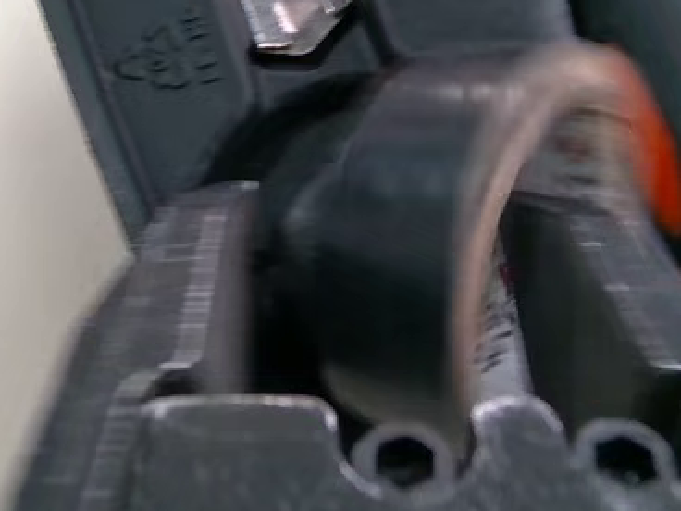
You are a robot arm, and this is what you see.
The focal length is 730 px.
Input: What is the range offset of the spot at pixel (0, 221) behind the spot at pixel (121, 291)? (in centimeters)
Output: 6 cm
Input: What is the range offset of the spot at pixel (74, 265) behind the spot at pixel (398, 345)? (in centimeters)
Output: 5 cm
Input: What is the range offset of the spot at pixel (23, 211) behind the spot at pixel (358, 345)? (in centimeters)
Output: 5 cm
